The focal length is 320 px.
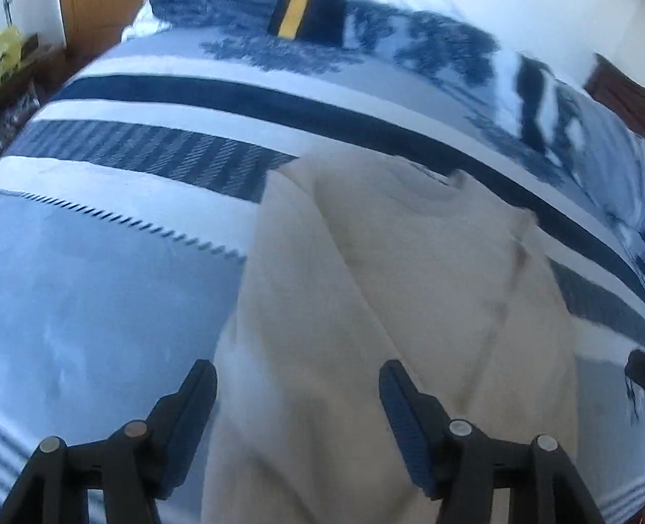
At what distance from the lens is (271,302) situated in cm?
24.1

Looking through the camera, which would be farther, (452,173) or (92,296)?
(452,173)

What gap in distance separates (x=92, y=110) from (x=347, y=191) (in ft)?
1.452

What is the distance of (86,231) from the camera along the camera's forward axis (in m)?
0.267

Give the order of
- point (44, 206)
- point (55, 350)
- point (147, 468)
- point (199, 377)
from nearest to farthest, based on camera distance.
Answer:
point (147, 468) < point (199, 377) < point (55, 350) < point (44, 206)

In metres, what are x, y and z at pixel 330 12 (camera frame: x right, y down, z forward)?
(0.035, -0.599, 0.581)

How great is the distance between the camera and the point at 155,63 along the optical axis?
0.480 m

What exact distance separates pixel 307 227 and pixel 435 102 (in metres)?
0.516

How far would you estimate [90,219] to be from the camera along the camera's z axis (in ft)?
0.902

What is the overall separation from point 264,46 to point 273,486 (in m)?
0.765

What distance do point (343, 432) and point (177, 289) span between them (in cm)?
18.7

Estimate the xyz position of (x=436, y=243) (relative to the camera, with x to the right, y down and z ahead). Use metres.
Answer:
(0.130, -0.022, 0.342)

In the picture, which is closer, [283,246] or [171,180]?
[283,246]

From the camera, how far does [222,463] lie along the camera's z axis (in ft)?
0.586

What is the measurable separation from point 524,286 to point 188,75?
0.625 metres

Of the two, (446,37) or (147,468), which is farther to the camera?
(446,37)

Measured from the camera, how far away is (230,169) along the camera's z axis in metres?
0.355

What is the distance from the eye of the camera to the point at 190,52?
1.718 ft

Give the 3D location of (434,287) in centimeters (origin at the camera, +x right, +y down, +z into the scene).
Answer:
(11.9, 2.6, 31.8)

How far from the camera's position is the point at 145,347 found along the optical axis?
9.01 inches

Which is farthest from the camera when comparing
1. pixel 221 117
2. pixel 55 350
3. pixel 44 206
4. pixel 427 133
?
pixel 427 133

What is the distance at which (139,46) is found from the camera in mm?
532

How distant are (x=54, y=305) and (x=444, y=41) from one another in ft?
3.015
